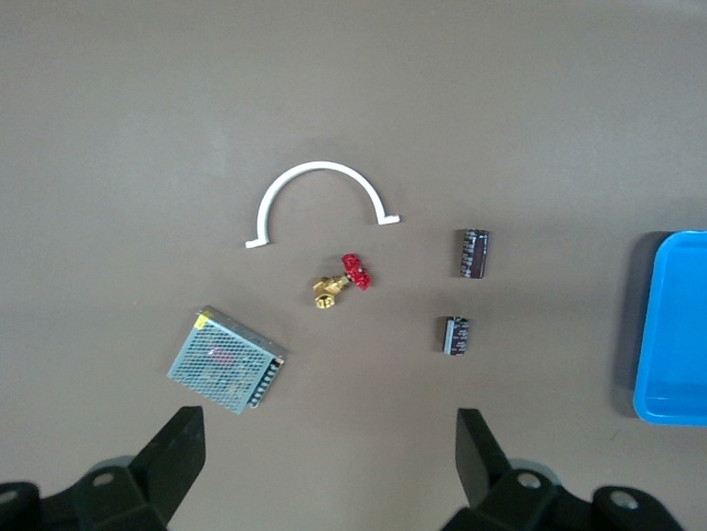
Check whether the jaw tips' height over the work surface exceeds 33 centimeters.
yes
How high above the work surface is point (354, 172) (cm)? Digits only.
2.4
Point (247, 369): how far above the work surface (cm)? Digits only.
2.9
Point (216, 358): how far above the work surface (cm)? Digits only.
2.7
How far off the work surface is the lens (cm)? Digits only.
56.8
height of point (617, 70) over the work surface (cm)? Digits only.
0.0
